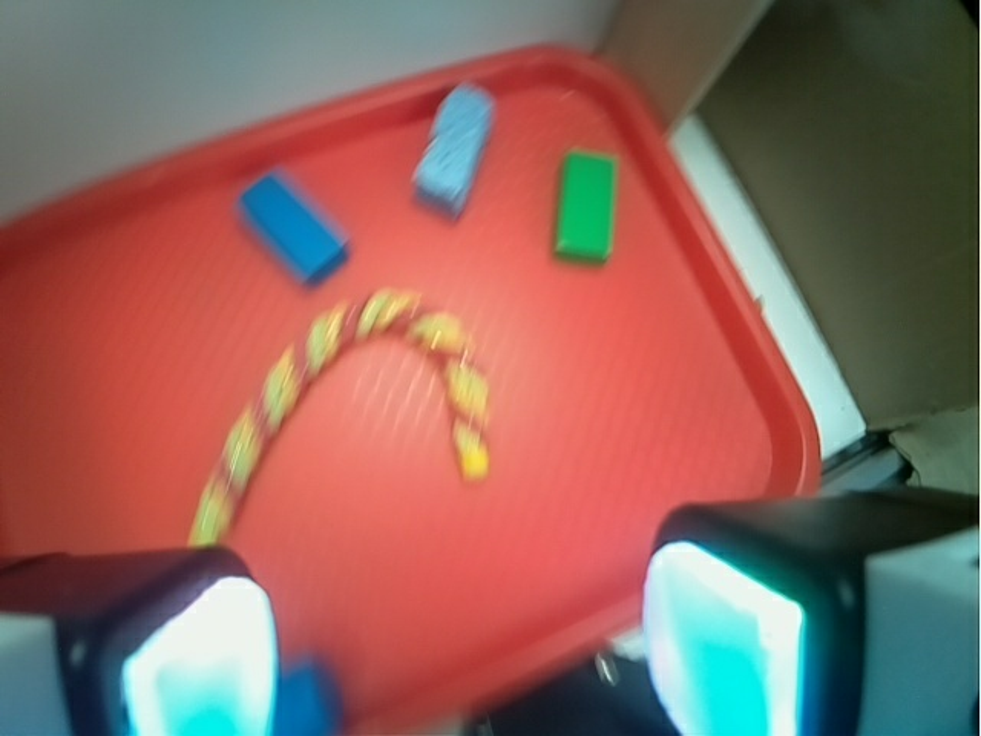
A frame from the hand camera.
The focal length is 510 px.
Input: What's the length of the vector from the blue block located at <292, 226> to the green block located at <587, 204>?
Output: About 15.7 cm apart.
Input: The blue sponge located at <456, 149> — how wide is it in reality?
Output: 2.8 cm wide.
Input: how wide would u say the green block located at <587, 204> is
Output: I'd say 3.1 cm.
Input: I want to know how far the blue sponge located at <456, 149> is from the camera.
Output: It's 26.5 cm away.
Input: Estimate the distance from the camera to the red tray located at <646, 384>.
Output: The depth is 26.7 cm.
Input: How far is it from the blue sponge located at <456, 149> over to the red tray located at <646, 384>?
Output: It comes to 16.0 cm.
